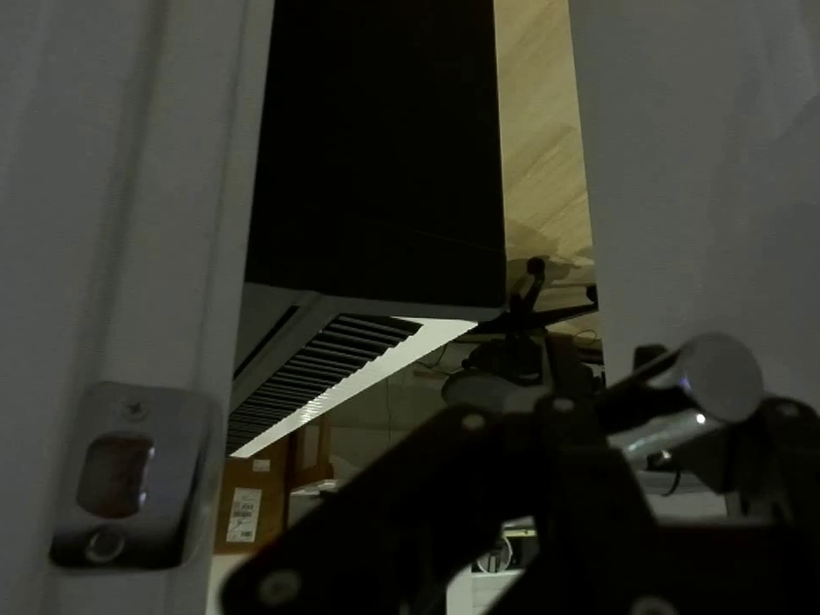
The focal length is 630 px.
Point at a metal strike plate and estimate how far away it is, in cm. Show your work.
Location: (134, 478)
Opposite edges: (111, 567), (153, 387)
Size in the image = sqrt((153 - 111)^2 + (567 - 387)^2) = 185 px
True size ≈ 5.6 cm
Distance from the camera = focal length * true size / size in the image = 630 * 5.6 / 185 = 19.1 cm
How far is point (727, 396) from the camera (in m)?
0.128
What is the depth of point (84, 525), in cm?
18.8
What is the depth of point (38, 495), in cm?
18.1
